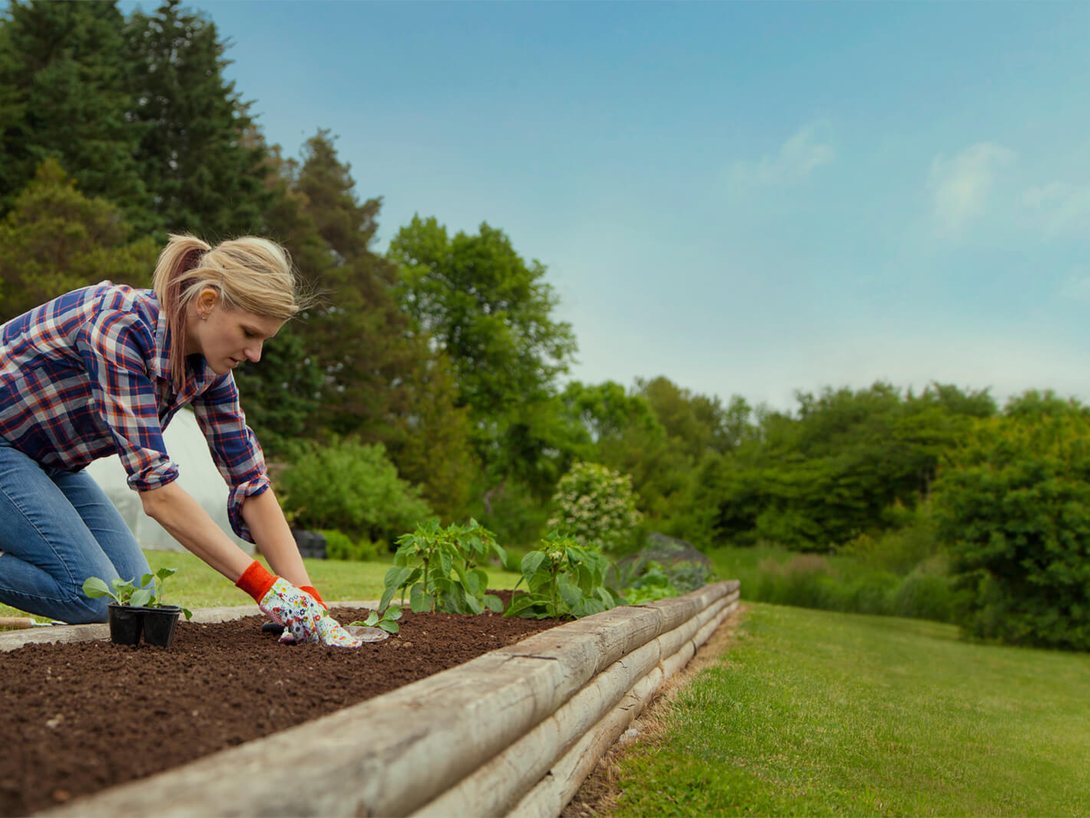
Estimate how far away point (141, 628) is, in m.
2.459
